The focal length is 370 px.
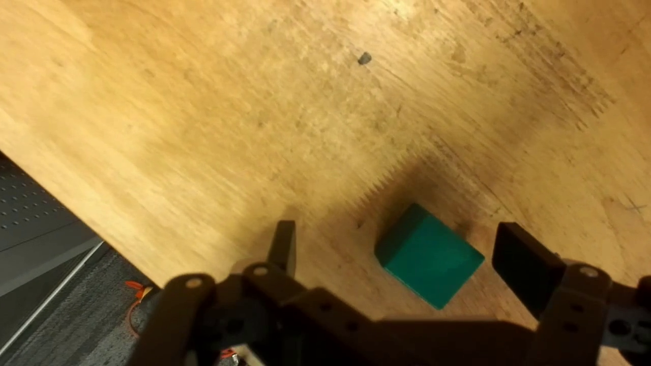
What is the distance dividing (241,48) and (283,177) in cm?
6.2

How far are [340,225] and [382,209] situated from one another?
2.2 centimetres

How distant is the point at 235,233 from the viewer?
18.2cm

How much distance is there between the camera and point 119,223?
7.07 inches

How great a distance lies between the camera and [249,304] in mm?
109

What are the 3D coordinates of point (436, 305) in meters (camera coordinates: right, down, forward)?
(0.048, 0.053, 0.164)

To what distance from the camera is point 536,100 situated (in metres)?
0.178

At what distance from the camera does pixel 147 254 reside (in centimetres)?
18.2

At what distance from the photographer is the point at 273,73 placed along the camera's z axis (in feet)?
0.564

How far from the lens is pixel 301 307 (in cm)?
9.0

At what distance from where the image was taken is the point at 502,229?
0.501ft

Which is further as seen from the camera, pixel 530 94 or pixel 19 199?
pixel 19 199

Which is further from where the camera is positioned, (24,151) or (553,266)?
(24,151)

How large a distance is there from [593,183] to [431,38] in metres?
0.108

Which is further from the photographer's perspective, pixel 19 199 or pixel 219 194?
pixel 19 199

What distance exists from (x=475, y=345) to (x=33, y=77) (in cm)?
20.5

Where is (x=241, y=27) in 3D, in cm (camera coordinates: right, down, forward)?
(-3.9, -7.1, 16.9)

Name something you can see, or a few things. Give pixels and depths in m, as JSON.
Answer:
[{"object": "block", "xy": [433, 259], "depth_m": 0.161}]
